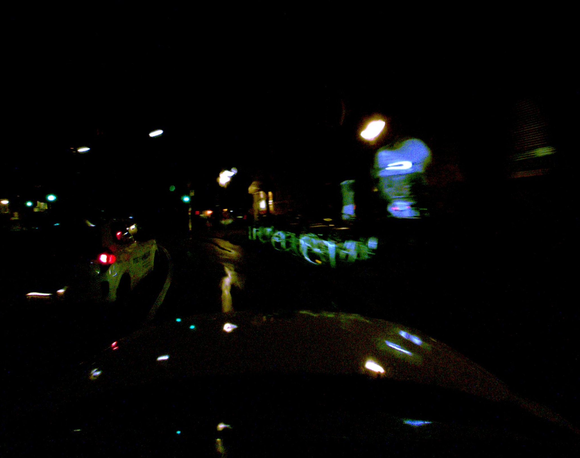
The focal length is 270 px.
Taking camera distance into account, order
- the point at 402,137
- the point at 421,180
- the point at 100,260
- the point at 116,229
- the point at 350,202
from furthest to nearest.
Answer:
1. the point at 350,202
2. the point at 402,137
3. the point at 421,180
4. the point at 116,229
5. the point at 100,260

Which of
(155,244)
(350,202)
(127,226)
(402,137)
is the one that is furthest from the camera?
(350,202)

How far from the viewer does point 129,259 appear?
440 centimetres

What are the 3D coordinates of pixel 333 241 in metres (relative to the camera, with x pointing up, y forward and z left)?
(-0.28, 6.54, -1.01)

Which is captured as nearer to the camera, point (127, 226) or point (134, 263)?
point (134, 263)

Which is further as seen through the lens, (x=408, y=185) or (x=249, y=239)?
(x=249, y=239)

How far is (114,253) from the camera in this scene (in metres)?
3.95

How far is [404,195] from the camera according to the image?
35.3 ft

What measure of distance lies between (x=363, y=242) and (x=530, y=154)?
15.4 ft

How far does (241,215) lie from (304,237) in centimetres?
2355

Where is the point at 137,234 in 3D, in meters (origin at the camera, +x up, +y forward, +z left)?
(-0.12, 5.45, 3.14)

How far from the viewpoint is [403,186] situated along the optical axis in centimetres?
1073

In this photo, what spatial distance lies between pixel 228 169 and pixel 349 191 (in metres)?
48.6

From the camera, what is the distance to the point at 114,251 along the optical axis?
3.97m

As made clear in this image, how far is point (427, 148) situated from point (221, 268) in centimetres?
792

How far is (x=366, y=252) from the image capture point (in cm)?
659

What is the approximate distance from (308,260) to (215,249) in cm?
481

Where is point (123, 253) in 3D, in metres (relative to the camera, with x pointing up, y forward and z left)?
(-0.39, 4.24, 2.66)

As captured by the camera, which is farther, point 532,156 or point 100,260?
point 532,156

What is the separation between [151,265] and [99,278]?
2.39 meters

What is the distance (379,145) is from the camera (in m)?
11.6

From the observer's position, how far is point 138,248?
5.01 m

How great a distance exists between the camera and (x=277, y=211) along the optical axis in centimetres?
1921
